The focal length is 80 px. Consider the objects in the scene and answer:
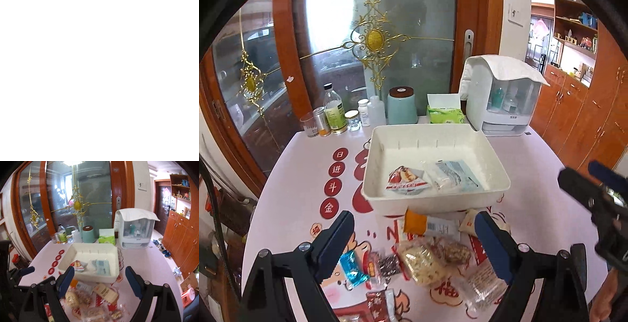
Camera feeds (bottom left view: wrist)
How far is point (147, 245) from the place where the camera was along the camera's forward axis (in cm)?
53.3

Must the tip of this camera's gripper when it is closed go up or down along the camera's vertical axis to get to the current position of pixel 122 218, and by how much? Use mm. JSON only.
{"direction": "up", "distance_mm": 217}

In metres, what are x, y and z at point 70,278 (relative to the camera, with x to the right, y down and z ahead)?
(-0.041, 0.045, 0.093)

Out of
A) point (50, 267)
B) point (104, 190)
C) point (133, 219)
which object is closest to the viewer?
point (133, 219)

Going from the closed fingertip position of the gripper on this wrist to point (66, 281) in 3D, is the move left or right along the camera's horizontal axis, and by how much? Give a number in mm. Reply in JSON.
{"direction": "left", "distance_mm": 43}

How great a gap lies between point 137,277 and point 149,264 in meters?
0.46

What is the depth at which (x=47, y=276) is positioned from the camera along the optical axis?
0.39m

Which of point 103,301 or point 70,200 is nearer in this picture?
point 103,301

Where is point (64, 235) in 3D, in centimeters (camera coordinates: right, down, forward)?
(-32.6, -10.1, 65.0)

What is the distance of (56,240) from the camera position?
678 millimetres

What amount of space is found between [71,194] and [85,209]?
198 mm

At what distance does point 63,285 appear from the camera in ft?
0.24

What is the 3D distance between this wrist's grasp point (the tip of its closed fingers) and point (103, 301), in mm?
265

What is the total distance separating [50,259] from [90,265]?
0.34 metres

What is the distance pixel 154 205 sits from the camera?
2.10 m

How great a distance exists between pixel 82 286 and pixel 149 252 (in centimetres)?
53.1

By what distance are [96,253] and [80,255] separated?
0.12 m

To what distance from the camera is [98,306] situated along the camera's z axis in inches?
10.32

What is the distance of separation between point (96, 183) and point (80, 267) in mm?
629

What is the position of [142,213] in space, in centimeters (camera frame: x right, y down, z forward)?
(27.3, -21.2, 40.1)

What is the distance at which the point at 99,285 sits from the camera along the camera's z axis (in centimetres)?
33.8

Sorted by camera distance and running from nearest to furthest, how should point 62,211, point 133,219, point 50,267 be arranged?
1. point 133,219
2. point 50,267
3. point 62,211

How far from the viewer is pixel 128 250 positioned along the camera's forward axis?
21.93 inches

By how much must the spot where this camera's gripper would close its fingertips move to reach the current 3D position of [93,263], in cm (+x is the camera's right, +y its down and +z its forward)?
(-3.7, 6.2, 29.3)

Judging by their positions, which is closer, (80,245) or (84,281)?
(84,281)

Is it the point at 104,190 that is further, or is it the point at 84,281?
the point at 104,190

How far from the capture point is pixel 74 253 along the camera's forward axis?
0.54m
